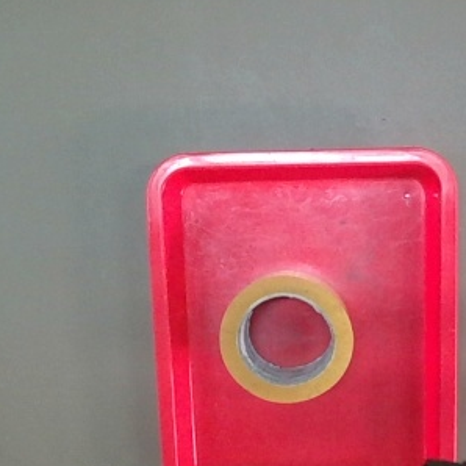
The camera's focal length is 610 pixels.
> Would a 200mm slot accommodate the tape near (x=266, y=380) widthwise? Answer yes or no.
yes
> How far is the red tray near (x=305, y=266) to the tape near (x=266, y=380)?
110mm
